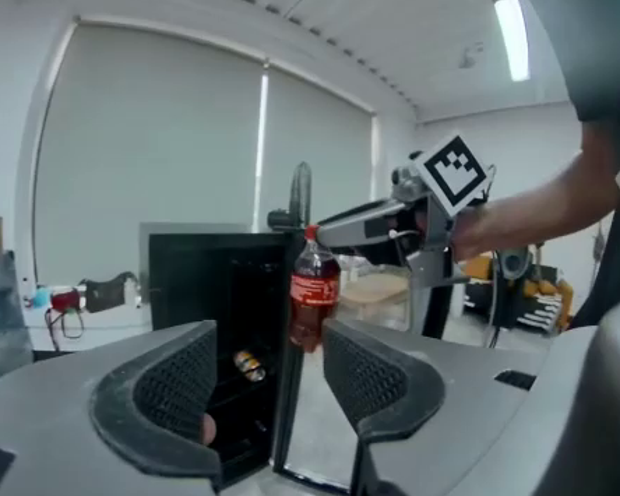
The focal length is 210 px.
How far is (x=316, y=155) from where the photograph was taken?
7.127 ft

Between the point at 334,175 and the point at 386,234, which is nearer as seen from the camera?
the point at 386,234

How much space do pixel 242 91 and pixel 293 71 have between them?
2.298ft

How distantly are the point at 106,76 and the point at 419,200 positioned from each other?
78.71 inches

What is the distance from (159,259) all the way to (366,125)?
123.80 inches

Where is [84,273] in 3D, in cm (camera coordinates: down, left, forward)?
(24.5, 154.0, 96.9)

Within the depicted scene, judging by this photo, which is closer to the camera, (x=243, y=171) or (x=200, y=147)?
(x=200, y=147)

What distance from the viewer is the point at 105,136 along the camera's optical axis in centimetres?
89.0

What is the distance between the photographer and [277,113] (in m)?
1.765

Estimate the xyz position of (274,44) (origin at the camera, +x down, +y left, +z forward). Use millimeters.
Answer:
(-1879, 241, 1399)

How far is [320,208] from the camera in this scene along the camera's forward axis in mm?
2335

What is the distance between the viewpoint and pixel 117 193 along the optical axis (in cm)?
104.5

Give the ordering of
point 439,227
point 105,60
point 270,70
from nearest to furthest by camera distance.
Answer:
1. point 439,227
2. point 105,60
3. point 270,70

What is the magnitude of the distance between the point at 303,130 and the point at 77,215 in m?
2.163

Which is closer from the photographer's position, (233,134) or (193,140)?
(193,140)

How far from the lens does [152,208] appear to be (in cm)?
123.5

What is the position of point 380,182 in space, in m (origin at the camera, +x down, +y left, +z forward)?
(-0.905, -1.023, 2.906)

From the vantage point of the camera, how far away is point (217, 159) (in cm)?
148.5

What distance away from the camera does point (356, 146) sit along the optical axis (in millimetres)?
2608

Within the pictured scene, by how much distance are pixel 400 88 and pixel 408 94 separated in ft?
0.720

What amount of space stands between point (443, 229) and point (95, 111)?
1917 mm

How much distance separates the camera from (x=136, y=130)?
1.024 metres

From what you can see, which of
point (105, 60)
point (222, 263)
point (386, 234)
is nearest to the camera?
point (386, 234)
